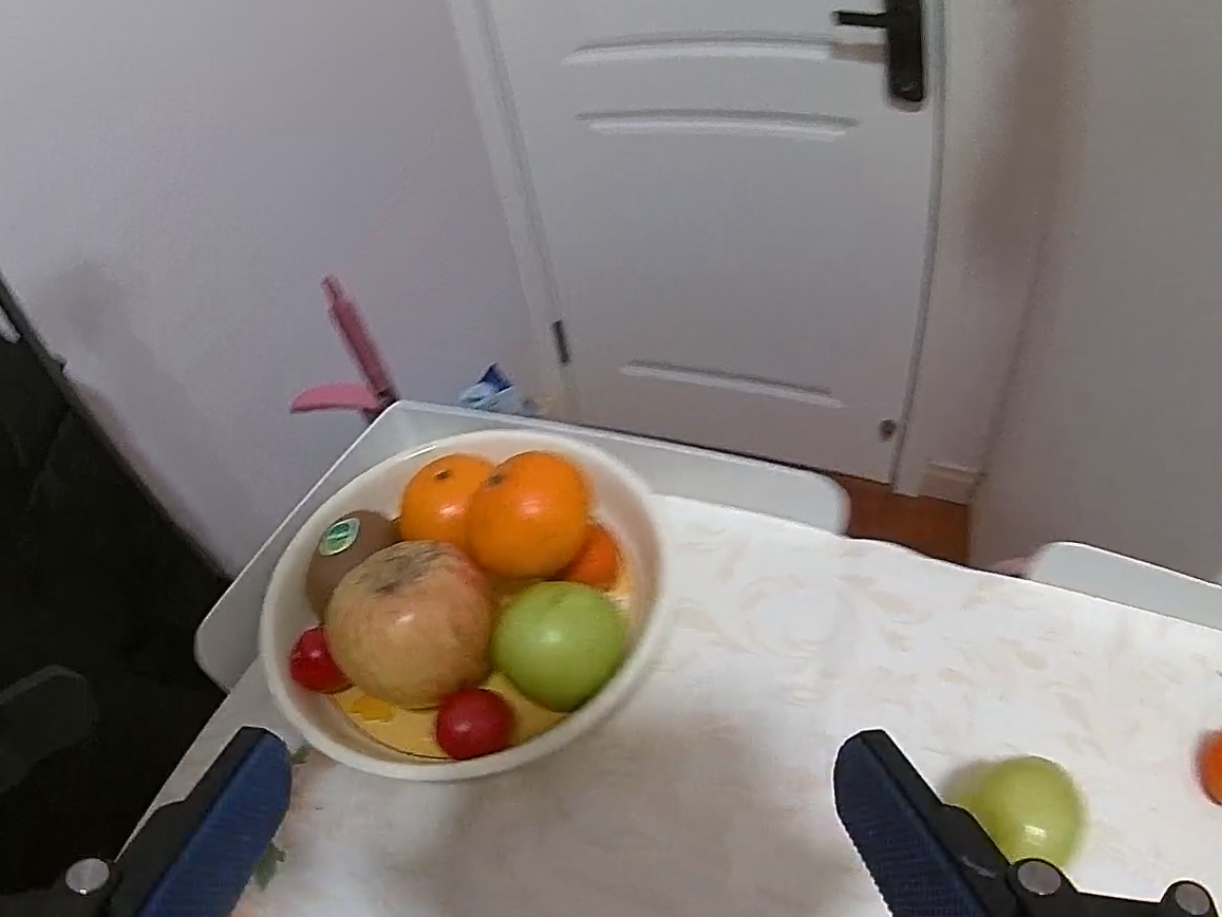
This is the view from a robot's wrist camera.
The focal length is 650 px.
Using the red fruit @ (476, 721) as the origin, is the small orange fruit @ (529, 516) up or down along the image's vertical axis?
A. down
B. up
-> B.
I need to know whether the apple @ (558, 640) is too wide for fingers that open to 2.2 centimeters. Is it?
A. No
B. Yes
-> B.
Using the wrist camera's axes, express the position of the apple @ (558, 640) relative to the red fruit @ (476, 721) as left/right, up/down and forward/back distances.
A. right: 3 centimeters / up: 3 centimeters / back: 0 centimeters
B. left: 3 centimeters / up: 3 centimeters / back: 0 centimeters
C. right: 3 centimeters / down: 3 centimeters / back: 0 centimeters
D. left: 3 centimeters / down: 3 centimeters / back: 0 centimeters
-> A.
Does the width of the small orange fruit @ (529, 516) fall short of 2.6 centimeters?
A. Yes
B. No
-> B.
